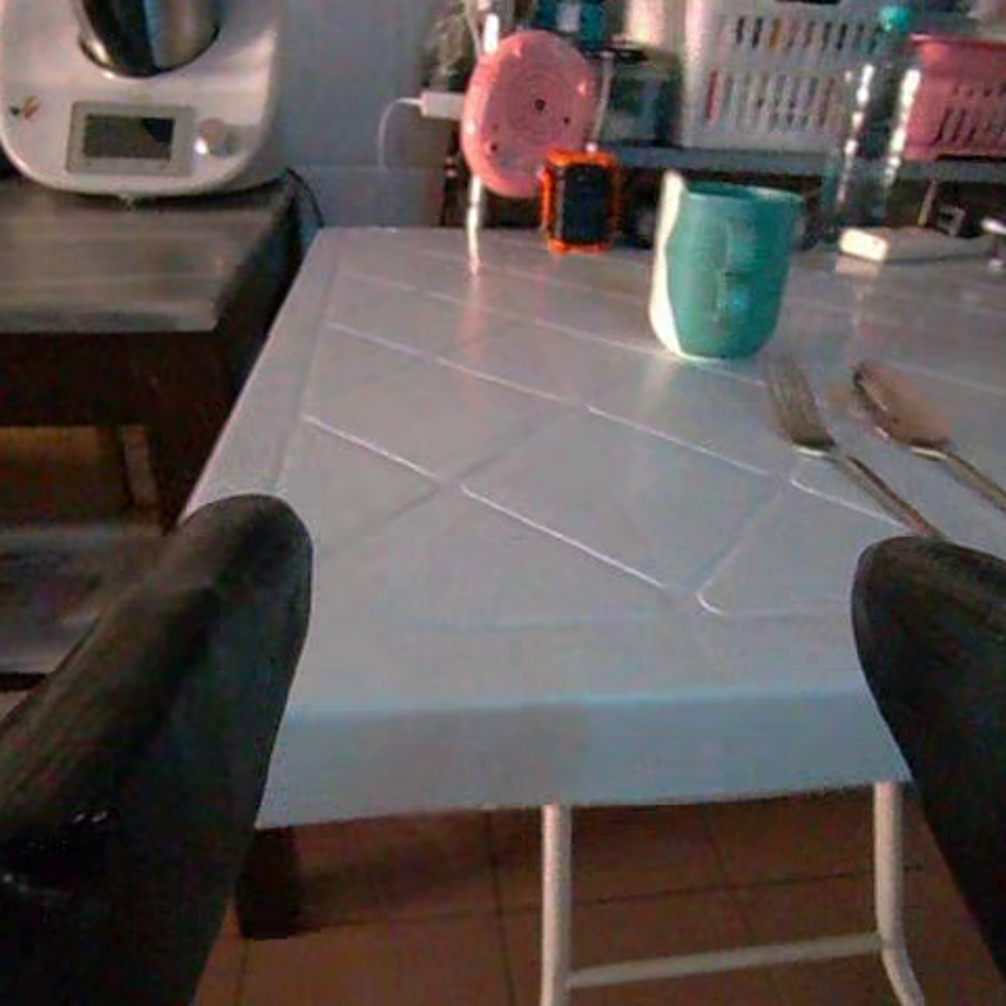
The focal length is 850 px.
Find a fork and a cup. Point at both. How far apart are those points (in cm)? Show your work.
Fork: at (789, 388), depth ≈ 44.5 cm
Cup: at (724, 235), depth ≈ 45.4 cm
Difference across the image ≈ 8.9 cm
Depth difference = 45.4 − 44.5 = 0.9 cm
Total distance = √(difference across the image² + depth difference²) = √(8.9² + 0.9²) = 8.9 cm
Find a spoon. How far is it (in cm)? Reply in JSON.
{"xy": [902, 409], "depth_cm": 40.0}
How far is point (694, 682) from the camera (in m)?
0.235
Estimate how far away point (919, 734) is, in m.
0.087
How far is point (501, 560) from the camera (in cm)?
28.5
